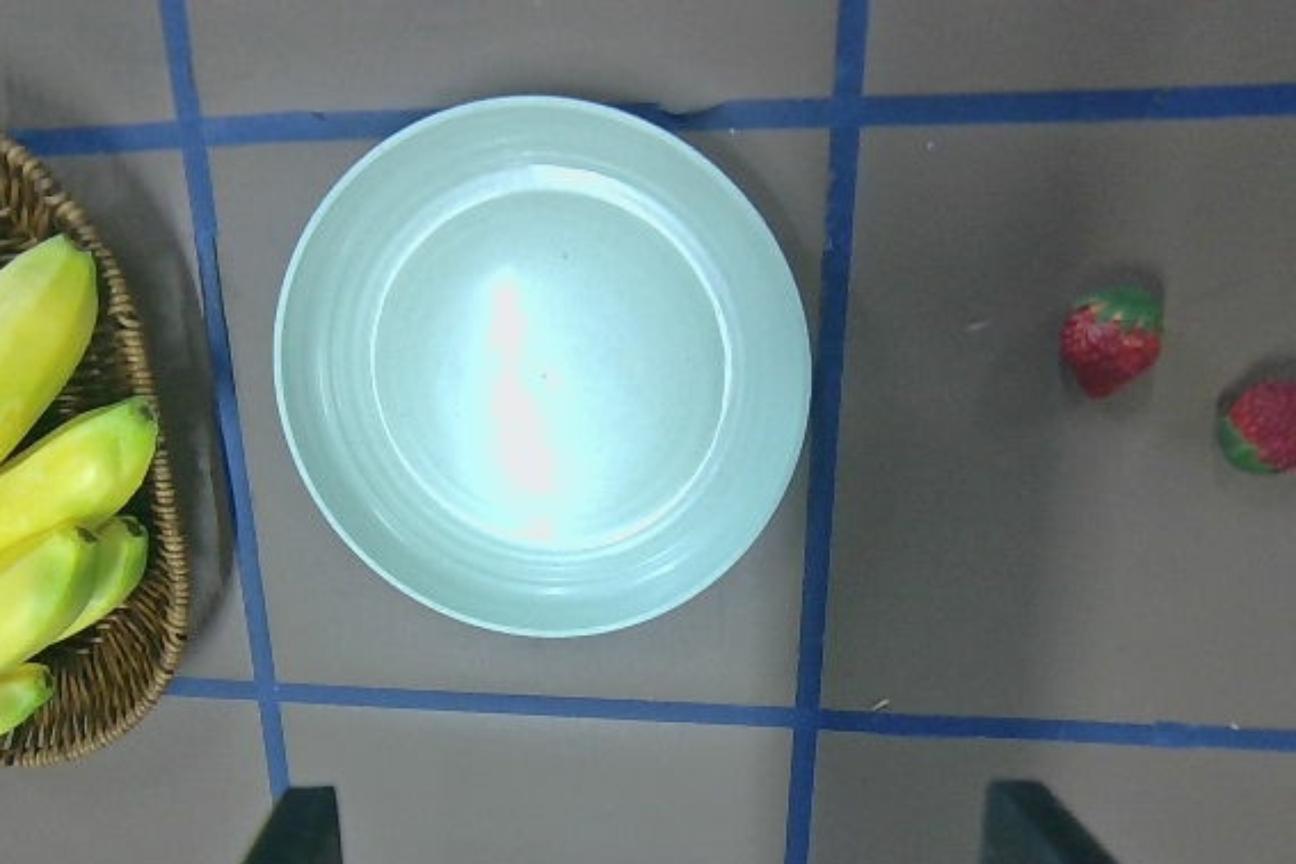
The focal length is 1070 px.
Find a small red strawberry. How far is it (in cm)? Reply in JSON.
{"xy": [1109, 330], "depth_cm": 35.1}
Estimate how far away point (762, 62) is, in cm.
36.3
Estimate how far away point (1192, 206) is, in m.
0.36
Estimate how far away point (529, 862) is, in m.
0.49
